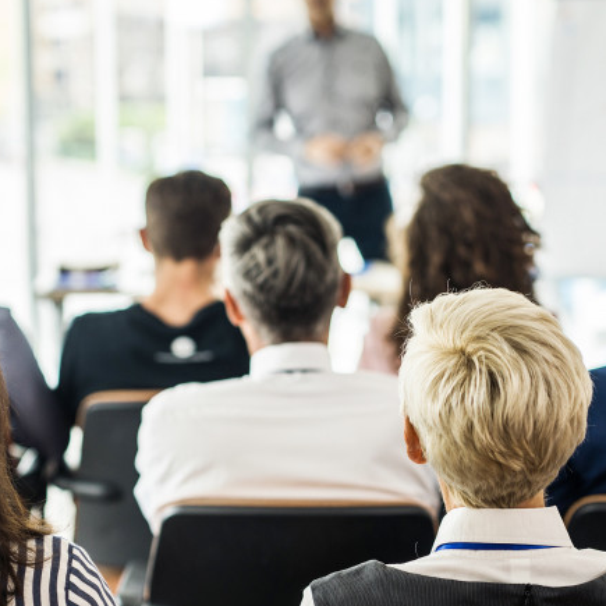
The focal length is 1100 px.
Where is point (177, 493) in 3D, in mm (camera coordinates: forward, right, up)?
(2048, -235, -357)

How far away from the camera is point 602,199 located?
4876 millimetres

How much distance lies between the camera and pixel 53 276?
13.6ft

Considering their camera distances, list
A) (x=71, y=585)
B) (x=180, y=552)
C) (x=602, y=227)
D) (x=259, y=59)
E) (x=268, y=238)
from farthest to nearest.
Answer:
(x=259, y=59) → (x=602, y=227) → (x=268, y=238) → (x=180, y=552) → (x=71, y=585)

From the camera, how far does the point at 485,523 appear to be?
1292mm

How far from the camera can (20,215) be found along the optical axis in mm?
6339

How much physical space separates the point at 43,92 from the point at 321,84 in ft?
5.67

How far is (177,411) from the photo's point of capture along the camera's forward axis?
6.80 feet

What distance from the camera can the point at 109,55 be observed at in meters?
6.38

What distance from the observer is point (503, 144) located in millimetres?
6746

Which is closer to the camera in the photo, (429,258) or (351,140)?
(429,258)

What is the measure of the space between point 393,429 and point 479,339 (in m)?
0.73

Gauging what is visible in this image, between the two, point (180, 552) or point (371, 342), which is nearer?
point (180, 552)

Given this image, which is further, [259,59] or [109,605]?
[259,59]

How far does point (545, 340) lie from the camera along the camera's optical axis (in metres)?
1.32

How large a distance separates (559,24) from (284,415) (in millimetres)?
3452

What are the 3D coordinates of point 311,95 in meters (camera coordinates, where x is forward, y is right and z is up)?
(5.53, 0.04, 1.04)

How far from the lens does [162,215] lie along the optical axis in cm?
289

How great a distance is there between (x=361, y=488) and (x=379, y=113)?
3.92m

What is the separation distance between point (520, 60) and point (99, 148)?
255 centimetres

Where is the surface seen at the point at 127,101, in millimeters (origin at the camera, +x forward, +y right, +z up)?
(6429, -1016, 1169)

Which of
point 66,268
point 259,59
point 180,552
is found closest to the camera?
point 180,552

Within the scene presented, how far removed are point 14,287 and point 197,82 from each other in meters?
1.61
